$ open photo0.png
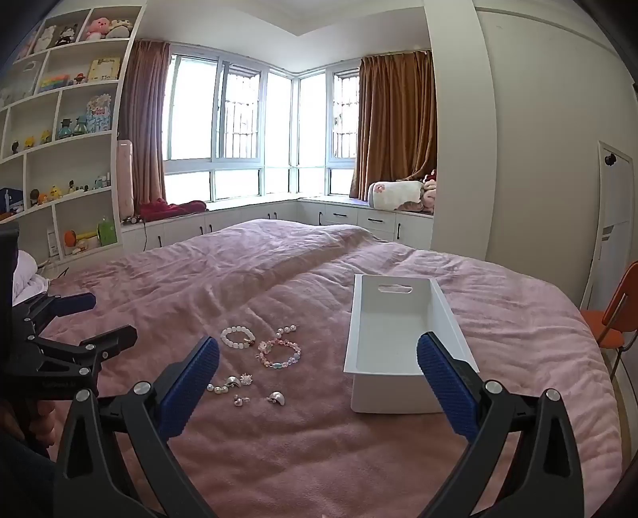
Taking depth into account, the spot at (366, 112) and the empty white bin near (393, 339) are 96.0 in apart.
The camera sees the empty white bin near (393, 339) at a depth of 18.5 in.
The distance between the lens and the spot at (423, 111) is 70.6 in.
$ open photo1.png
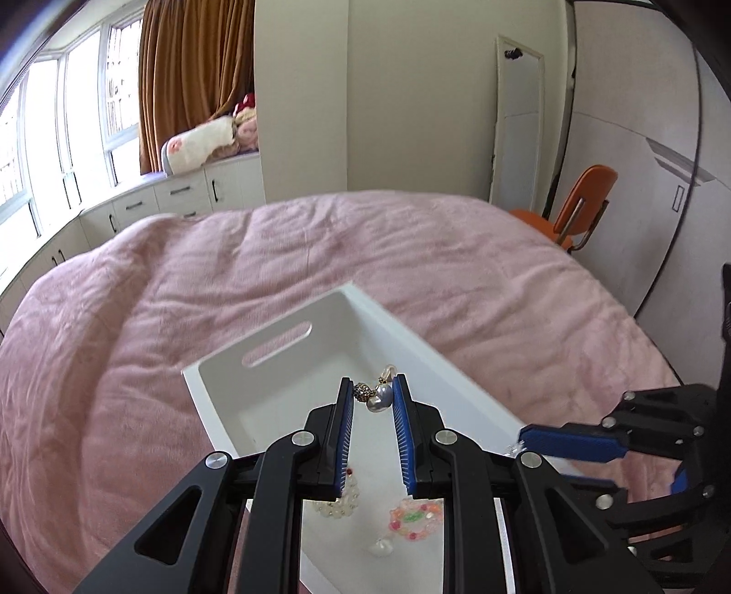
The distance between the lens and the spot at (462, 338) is 13.7 in.
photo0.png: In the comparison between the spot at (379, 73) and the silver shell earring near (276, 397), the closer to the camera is the silver shell earring near (276, 397).
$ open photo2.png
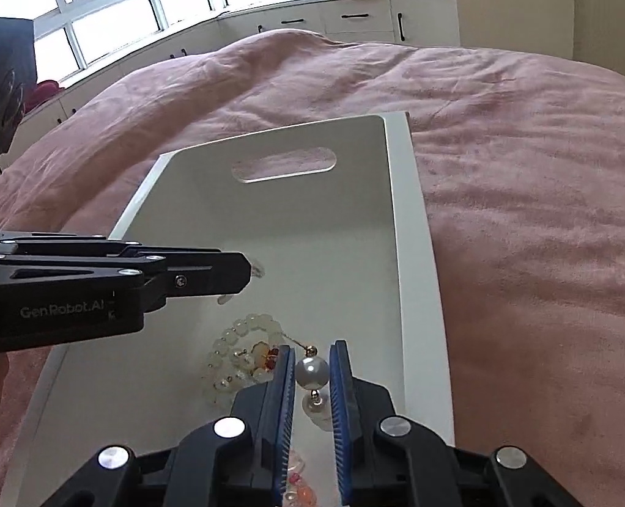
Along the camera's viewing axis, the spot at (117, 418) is 6.8 in out.
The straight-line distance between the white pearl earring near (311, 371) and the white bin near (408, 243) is 2.6 in.
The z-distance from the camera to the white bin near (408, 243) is 5.8 in.
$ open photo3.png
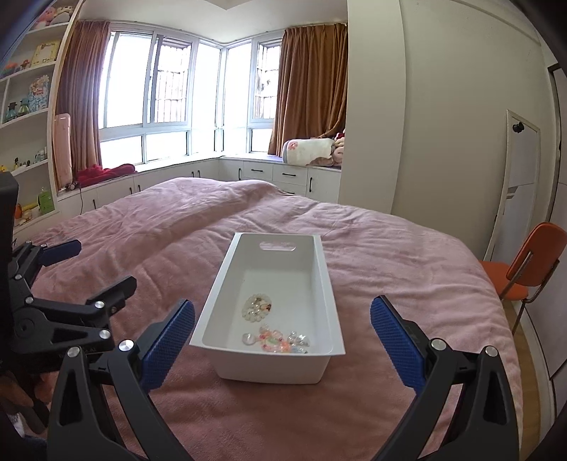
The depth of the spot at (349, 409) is 8.4 in.
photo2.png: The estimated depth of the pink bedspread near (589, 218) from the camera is 9.4 in.
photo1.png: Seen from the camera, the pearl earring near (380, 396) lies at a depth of 4.5 in.
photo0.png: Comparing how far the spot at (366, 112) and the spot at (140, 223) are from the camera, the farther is the spot at (366, 112).
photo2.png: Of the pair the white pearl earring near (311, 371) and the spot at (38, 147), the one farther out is the spot at (38, 147).
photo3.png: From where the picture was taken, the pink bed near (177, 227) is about 23.8 in away.
